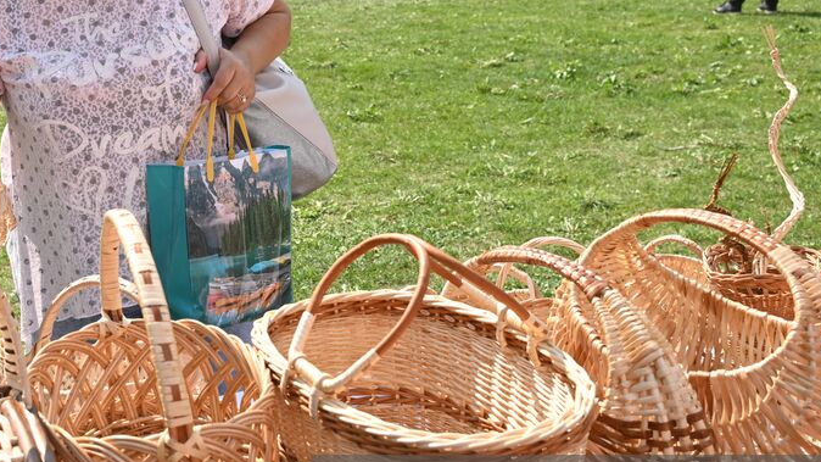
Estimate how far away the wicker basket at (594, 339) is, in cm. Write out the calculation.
Edge pixels: (527, 244), (665, 454)
True size ≈ 32.9 cm
Size in pixels = sqrt((665 - 527)^2 + (454 - 244)^2) = 251 px
Focal length ≈ 1160 px
Distance from the camera = focal length * true size / size in pixels = 1160 * 32.9 / 251 = 152.0 cm
